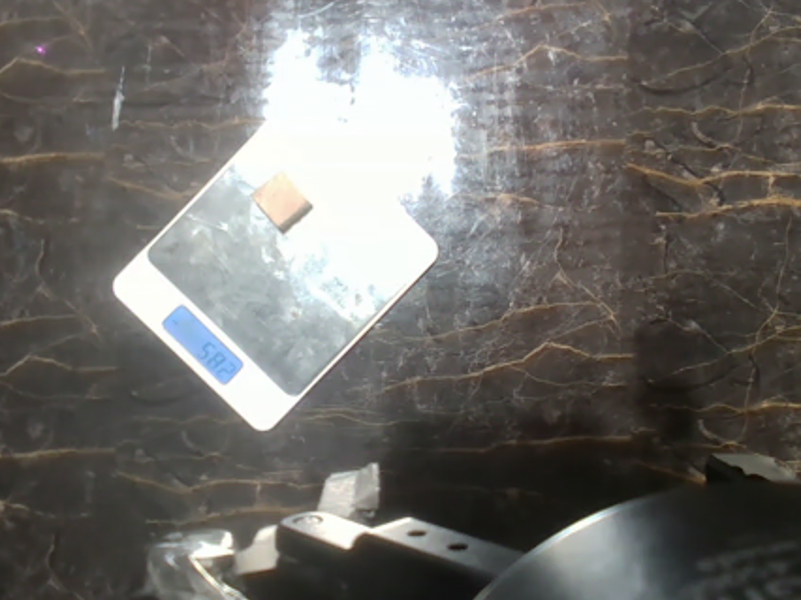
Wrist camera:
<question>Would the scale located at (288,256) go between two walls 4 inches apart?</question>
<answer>nope</answer>
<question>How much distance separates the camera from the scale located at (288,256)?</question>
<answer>around 41.5 centimetres</answer>
